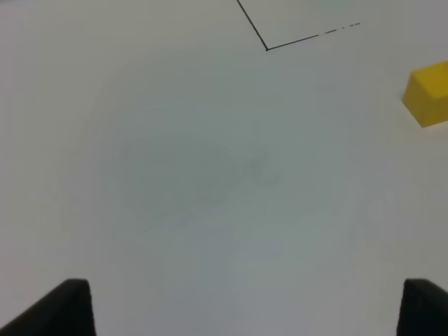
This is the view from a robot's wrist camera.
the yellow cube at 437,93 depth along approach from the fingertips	30.8 cm.
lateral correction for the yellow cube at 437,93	Right.
